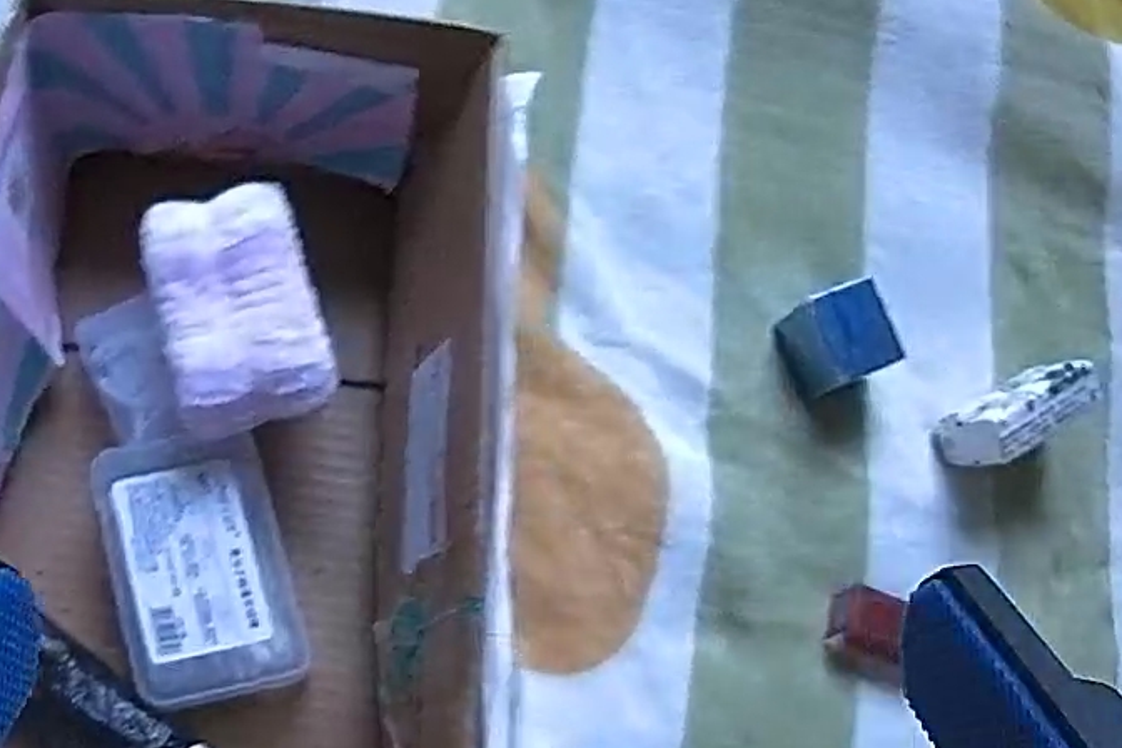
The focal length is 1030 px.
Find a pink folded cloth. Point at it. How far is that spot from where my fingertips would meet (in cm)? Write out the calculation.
Where the fingertips would meet: pixel (471, 561), depth ≈ 13.1 cm
Pink folded cloth: pixel (236, 301), depth ≈ 32.2 cm
Forward = object depth - fingertip depth = 32.2 - 13.1 = 19.1 cm
Right of the fingertips ≈ -7.5 cm
Down from the fingertips ≈ -3.2 cm
Distance = √(forward² + right² + down²) = √(19.1² + (-7.5)² + (-3.2)²) = 20.8 cm
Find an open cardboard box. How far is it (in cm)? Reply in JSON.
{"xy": [458, 343], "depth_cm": 30.5}
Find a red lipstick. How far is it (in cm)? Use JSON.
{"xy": [867, 630], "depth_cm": 36.2}
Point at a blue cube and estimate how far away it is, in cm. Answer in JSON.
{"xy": [837, 338], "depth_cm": 39.4}
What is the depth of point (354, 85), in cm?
35.7
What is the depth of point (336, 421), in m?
0.373
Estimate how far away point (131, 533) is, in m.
0.314
